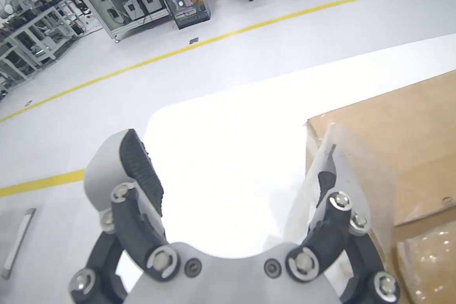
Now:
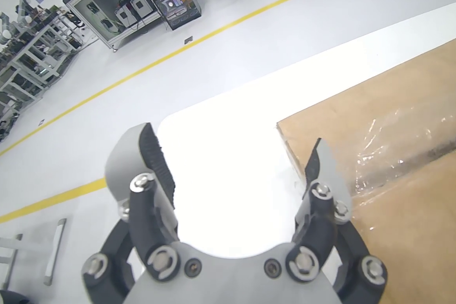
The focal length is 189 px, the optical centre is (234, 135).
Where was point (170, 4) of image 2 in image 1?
[180, 3]
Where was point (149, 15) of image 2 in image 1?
[157, 11]
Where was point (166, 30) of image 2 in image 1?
[172, 28]
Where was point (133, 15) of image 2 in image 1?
[141, 9]
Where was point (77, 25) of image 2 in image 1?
[82, 12]
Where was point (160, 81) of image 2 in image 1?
[159, 77]
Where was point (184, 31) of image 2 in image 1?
[190, 32]
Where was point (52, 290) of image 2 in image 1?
[10, 284]
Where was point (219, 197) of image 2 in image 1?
[211, 206]
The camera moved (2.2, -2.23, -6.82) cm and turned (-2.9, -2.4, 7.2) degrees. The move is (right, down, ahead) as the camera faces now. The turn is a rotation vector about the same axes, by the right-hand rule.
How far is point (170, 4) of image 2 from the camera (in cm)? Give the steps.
Same point in image 1: (180, 3)
Lens distortion: too large to triangulate
Depth ≈ 233.5 cm
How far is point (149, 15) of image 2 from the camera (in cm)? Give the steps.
Same point in image 1: (157, 11)
Lens distortion: too large to triangulate
Depth ≈ 268.5 cm
